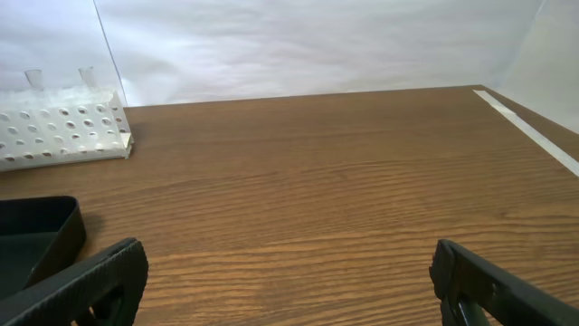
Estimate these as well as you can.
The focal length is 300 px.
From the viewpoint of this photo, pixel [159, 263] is 28.1 centimeters away.
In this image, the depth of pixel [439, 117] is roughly 53.9 centimeters.
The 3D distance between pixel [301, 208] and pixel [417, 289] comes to 14.3 centimeters.
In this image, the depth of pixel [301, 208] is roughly 34.5 centimeters.
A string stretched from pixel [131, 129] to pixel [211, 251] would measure 31.7 centimeters.
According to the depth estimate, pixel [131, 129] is 49.9 centimeters from the camera.
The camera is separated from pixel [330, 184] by 38.1 centimeters.
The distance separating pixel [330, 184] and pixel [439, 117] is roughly 29.4 centimeters.
